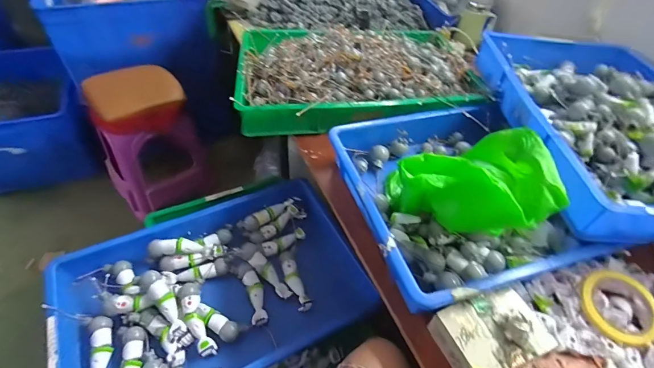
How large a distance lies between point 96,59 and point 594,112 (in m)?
1.58

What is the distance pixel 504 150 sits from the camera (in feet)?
1.78

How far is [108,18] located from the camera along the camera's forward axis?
1.28 metres

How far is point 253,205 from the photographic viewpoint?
862mm

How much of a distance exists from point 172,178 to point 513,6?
138.5 cm

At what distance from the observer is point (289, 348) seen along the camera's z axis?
621 mm

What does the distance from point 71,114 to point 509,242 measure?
67.33 inches

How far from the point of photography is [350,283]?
0.70m

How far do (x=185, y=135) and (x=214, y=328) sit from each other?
3.186 feet

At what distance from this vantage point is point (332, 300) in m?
0.71

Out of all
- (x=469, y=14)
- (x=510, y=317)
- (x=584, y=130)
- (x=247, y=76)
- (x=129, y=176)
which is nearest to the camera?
(x=510, y=317)

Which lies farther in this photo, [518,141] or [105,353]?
[105,353]

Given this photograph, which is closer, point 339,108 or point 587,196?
point 587,196

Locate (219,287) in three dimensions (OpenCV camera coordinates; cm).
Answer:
(-22.6, 21.7, 72.2)

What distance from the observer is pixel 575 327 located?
1.565ft

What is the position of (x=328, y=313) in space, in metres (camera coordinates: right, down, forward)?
(0.004, 0.260, 0.689)

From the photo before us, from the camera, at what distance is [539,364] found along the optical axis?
1.522 ft

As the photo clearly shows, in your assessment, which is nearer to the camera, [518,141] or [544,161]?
[544,161]

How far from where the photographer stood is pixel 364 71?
0.73m

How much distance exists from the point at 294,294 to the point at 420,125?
1.441ft

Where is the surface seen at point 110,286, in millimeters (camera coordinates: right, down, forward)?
(-423, 201, 671)

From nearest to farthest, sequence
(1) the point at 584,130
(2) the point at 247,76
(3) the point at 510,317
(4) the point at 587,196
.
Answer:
(3) the point at 510,317, (4) the point at 587,196, (1) the point at 584,130, (2) the point at 247,76

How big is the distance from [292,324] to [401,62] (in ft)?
2.01
